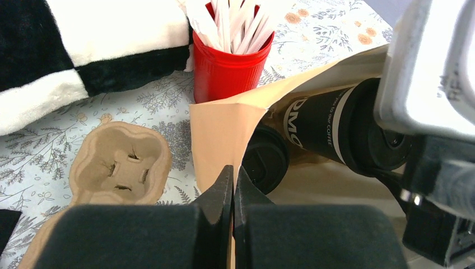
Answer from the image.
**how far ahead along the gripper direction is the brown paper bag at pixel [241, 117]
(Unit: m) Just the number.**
0.016

